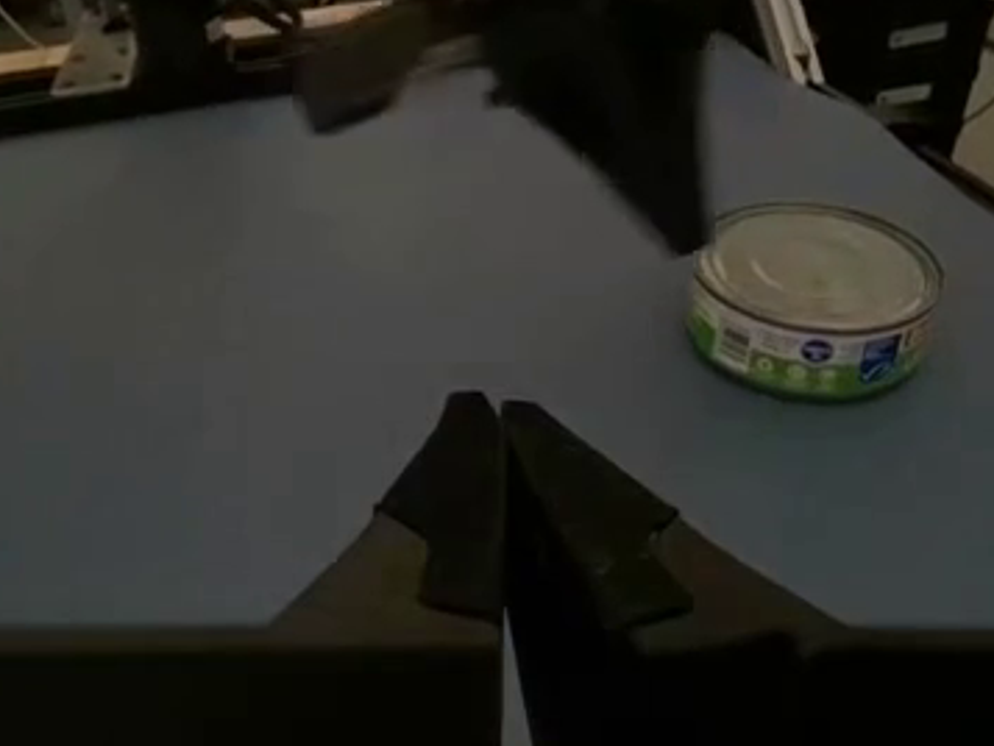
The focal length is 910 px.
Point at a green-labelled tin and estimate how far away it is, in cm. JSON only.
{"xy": [819, 282], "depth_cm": 31.1}
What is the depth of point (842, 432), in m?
0.297
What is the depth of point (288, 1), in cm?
62.1
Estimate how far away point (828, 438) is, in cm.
29.5
